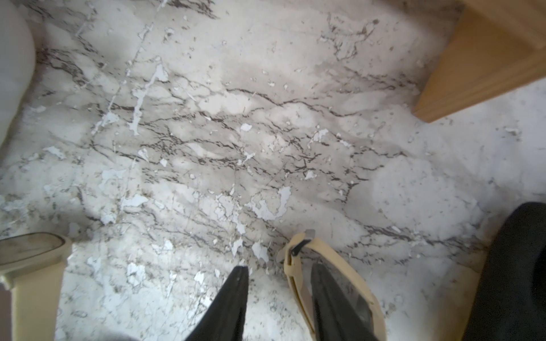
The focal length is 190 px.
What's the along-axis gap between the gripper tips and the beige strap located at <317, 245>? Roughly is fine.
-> 0.02 m.
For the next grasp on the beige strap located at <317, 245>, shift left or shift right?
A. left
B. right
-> B. right
